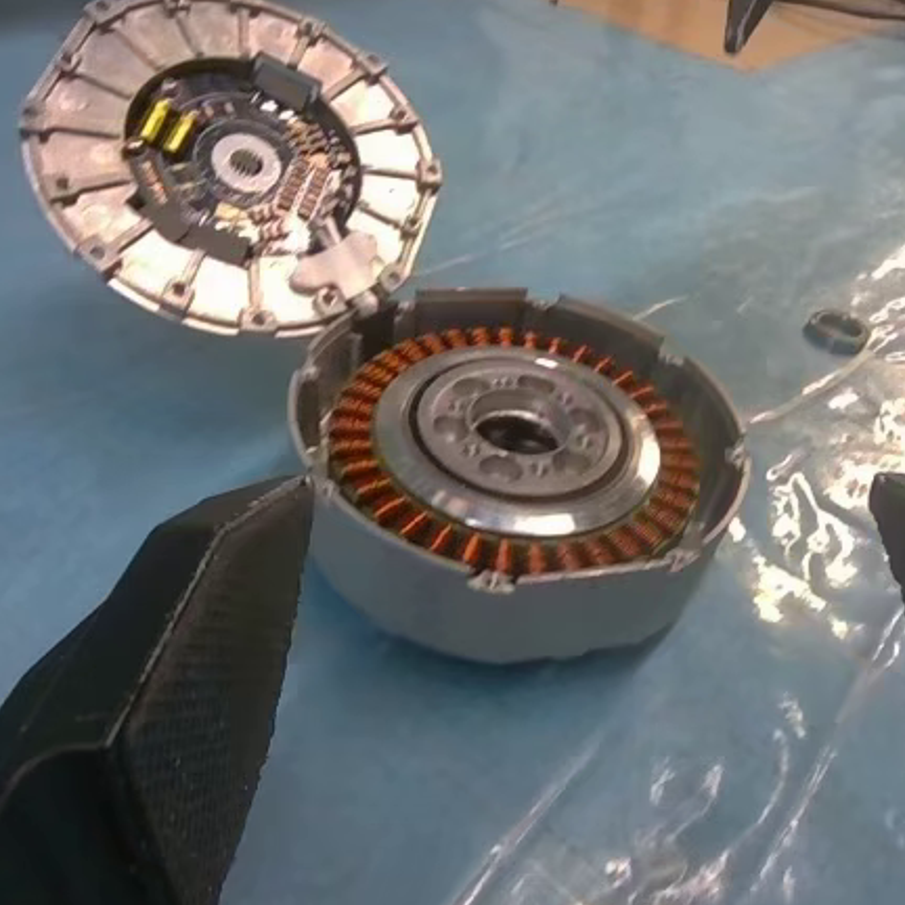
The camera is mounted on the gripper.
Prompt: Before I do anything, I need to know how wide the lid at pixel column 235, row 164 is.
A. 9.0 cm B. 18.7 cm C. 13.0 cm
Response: A

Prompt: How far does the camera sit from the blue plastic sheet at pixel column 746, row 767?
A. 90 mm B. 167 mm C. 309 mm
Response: B

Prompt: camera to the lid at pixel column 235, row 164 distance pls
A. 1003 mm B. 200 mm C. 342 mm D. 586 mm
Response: B

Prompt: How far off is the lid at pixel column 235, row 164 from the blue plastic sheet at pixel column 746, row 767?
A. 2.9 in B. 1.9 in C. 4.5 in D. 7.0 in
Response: D

